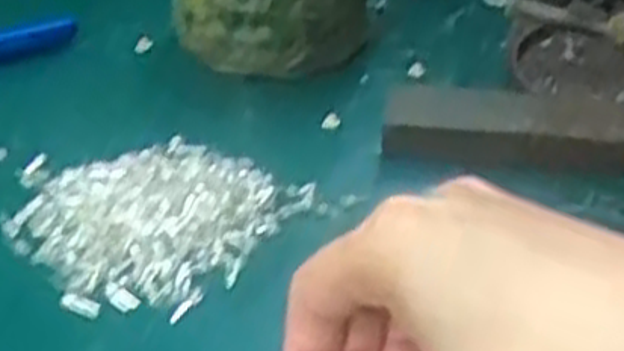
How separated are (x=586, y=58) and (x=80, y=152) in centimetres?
21.6

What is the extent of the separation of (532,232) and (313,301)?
0.067 m

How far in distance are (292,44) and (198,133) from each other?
5.8cm

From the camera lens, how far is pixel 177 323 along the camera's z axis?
34.9 cm

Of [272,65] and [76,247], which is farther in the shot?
[272,65]

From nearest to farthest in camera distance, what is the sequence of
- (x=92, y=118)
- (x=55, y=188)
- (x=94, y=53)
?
(x=55, y=188) < (x=92, y=118) < (x=94, y=53)

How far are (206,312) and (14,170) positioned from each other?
105mm

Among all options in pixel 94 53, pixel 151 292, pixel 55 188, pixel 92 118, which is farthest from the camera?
pixel 94 53

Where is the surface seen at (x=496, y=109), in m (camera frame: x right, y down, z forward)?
(0.072, -0.026, 0.422)

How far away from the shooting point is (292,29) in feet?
1.478

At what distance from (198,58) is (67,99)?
5.8cm

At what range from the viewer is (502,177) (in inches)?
16.29

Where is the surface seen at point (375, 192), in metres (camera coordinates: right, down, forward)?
(0.024, 0.007, 0.419)

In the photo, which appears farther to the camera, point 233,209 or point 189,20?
point 189,20

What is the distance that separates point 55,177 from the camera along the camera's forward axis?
0.401 metres

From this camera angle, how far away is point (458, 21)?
1.696 ft

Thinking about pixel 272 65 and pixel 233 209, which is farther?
pixel 272 65

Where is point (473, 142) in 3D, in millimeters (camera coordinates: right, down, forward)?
(61, -12, 411)

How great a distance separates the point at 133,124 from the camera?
43.7cm

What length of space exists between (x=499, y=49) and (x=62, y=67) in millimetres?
196

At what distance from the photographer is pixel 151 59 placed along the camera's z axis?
1.562 ft

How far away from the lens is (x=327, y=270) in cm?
29.7

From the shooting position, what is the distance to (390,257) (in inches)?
10.88
